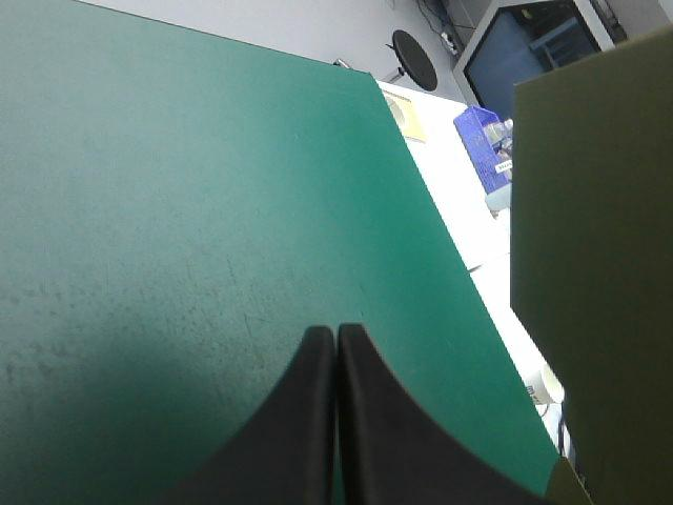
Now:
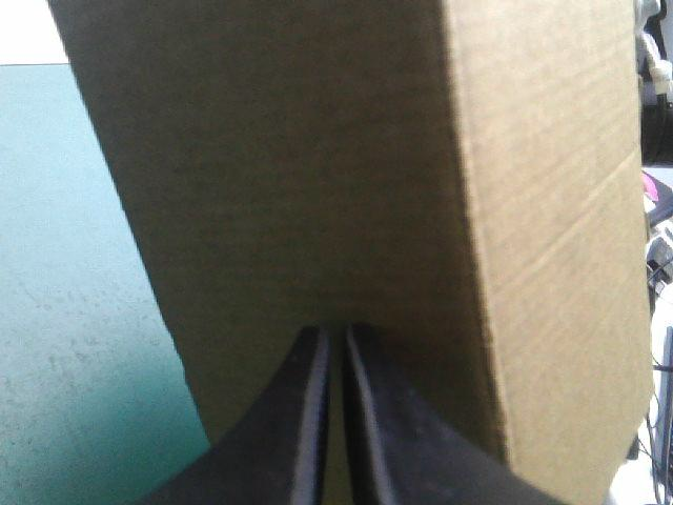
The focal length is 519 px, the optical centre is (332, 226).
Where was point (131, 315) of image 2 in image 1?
[117, 327]
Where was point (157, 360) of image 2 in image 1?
[137, 387]
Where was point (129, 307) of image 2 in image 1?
[116, 318]
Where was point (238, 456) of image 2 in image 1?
on the gripper
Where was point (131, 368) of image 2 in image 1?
[109, 394]
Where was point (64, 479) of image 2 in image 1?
out of view
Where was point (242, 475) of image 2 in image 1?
on the gripper
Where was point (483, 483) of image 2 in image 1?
on the gripper
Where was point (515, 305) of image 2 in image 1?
out of view
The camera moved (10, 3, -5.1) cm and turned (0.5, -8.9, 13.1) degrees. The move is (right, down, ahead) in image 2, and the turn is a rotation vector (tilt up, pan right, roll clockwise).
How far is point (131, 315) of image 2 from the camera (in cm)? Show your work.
In image 1: (117, 327)
Lens distortion: small
With the camera's turn undone = (117, 327) rotated by (-0.5, 8.9, -13.1) degrees = (233, 362)
Shift in x = 233 − 131 = 102 px
Pixels from centre = 233 − 332 = -99 px
Depth = (focal length × move right − pixels from centre × move ahead) ÷ shift = (519 × 10 − (-99) × (-5.1)) ÷ 102 = (5190 − 504.9) ÷ 102 = 4685.1 ÷ 102 = 45.9 cm
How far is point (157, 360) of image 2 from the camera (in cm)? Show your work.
In image 1: (137, 387)
Lens distortion: small
With the camera's turn undone = (137, 387) rotated by (-0.5, 8.9, -13.1) degrees = (263, 415)
Shift in x = 263 − 157 = 106 px
Pixels from centre = 263 − 332 = -69 px
Depth = (focal length × move right − pixels from centre × move ahead) ÷ shift = (519 × 10 − (-69) × (-5.1)) ÷ 106 = (5190 − 351.9) ÷ 106 = 4838.1 ÷ 106 = 45.6 cm
